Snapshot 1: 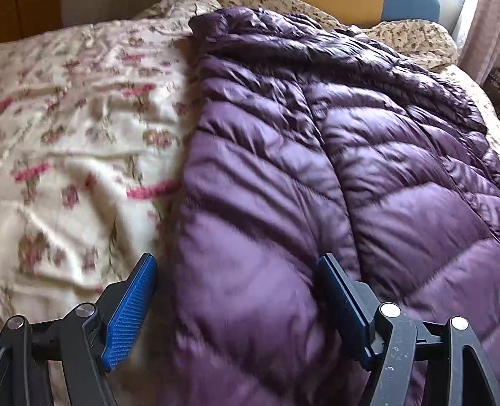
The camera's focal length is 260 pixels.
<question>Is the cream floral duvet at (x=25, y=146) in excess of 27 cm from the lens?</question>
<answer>no</answer>
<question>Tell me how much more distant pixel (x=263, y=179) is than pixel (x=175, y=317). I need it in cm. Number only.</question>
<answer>5</answer>
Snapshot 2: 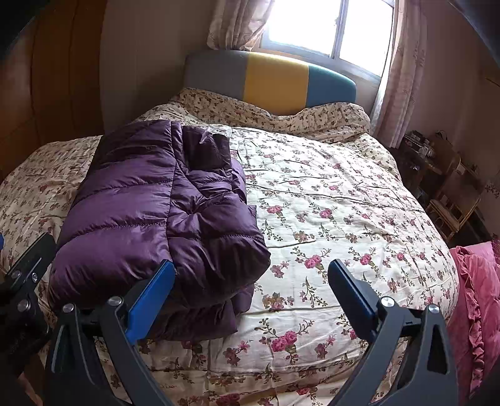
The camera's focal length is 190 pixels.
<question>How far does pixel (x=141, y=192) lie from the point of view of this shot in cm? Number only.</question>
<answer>17</answer>
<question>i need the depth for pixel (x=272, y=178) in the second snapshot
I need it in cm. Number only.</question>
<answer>42</answer>
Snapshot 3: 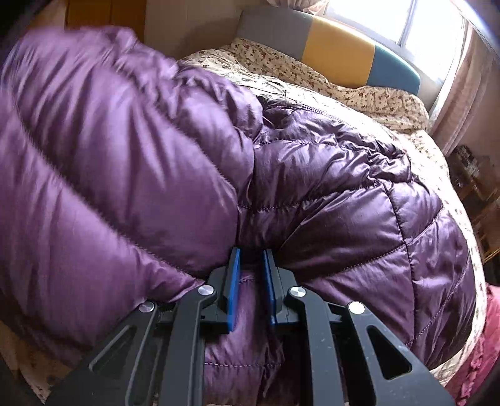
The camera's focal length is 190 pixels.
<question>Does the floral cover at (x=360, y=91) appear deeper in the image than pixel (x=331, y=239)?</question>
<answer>yes</answer>
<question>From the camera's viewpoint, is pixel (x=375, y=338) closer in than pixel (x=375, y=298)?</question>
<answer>yes</answer>
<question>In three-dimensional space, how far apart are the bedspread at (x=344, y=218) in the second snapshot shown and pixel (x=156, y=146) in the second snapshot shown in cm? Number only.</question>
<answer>35</answer>
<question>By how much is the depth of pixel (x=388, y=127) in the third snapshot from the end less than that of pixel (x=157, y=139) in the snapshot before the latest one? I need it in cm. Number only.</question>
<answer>4</answer>
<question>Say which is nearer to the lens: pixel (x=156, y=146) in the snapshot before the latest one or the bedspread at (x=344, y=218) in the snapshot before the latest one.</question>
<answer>pixel (x=156, y=146) in the snapshot before the latest one</answer>
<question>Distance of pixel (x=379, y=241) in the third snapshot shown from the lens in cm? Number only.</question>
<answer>10</answer>
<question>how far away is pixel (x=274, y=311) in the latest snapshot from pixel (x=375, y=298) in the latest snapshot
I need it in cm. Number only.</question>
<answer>6</answer>
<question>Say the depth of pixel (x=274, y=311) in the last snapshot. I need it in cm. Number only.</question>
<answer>7</answer>
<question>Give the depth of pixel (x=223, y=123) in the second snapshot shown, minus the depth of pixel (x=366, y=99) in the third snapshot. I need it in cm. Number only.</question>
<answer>27</answer>
